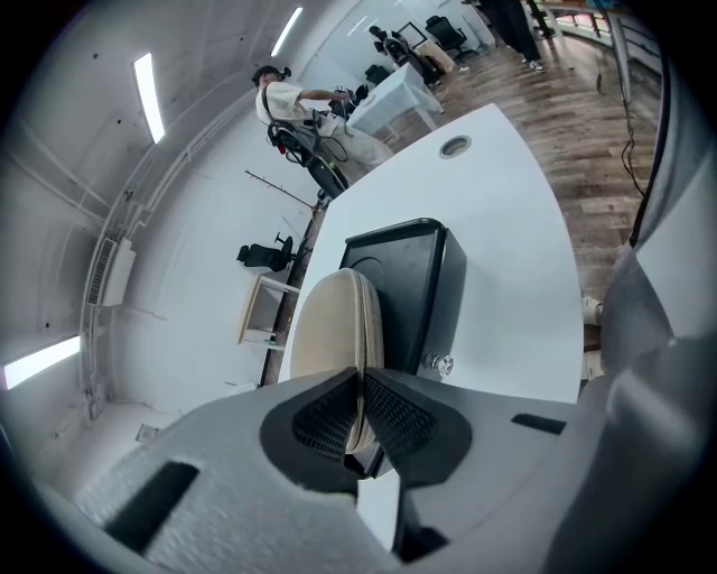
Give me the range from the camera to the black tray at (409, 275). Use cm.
In camera coordinates, the black tray at (409, 275) has a depth of 14.4 cm.
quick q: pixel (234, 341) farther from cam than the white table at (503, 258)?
Yes.
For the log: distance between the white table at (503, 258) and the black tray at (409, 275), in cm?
The distance from the white table at (503, 258) to the black tray at (409, 275) is 10.5 cm.
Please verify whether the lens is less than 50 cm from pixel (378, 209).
Yes.
